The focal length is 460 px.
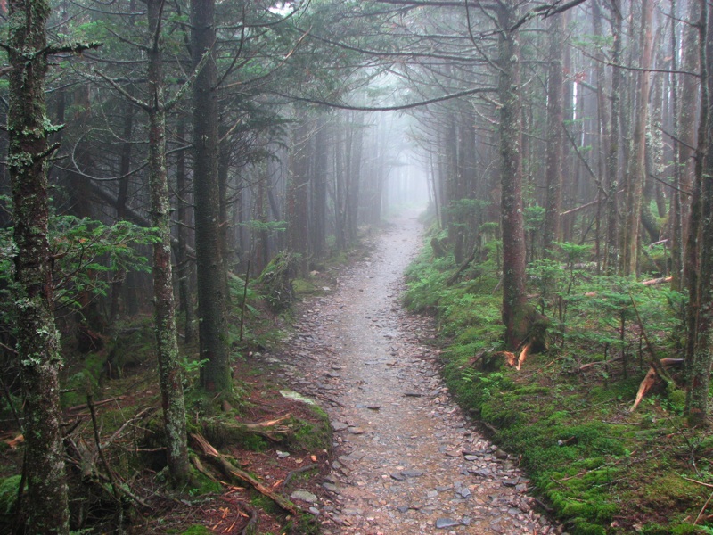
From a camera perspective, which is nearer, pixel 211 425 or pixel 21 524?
pixel 21 524

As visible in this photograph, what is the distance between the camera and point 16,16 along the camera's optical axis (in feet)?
8.73

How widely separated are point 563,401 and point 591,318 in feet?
9.08

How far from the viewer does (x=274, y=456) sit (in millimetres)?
5715

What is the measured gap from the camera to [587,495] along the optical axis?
174 inches

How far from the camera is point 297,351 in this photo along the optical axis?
10219mm

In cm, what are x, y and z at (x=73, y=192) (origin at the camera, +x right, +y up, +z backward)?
(-565, 150, -909)

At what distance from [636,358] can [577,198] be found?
16.3 m

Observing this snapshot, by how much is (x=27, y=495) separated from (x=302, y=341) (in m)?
7.88

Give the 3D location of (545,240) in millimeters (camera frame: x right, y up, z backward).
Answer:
(4967, 713, -11945)

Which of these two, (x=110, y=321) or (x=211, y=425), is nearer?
(x=211, y=425)

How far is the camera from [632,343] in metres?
6.66

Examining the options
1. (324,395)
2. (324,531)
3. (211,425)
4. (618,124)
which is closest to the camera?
(324,531)

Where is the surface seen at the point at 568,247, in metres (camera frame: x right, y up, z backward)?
(3.59, 0.34, -7.72)

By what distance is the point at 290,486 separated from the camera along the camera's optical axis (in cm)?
511

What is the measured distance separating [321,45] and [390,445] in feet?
25.8

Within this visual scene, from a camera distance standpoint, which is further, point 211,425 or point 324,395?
point 324,395

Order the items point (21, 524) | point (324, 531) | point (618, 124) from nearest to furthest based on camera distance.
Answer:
point (21, 524)
point (324, 531)
point (618, 124)

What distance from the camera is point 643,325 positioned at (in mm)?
6074

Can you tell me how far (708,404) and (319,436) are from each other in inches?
183

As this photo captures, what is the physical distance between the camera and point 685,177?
10289 millimetres

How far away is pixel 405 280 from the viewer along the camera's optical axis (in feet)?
62.3

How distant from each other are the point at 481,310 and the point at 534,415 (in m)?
4.58
